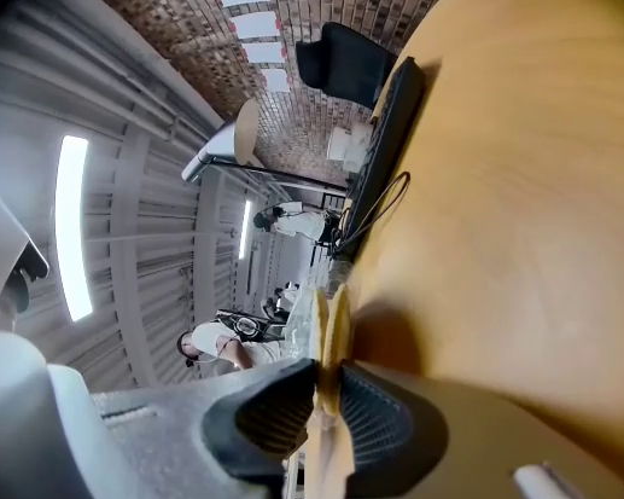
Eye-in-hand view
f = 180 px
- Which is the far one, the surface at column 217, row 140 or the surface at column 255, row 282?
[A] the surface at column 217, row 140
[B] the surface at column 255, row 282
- B
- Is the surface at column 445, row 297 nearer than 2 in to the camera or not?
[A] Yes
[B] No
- B
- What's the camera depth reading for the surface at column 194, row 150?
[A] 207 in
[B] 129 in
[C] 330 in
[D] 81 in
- D
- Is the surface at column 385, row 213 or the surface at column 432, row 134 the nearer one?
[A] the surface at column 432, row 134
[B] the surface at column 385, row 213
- A
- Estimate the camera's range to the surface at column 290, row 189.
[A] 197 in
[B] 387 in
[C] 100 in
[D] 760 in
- A
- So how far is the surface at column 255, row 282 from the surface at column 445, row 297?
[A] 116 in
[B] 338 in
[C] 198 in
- C
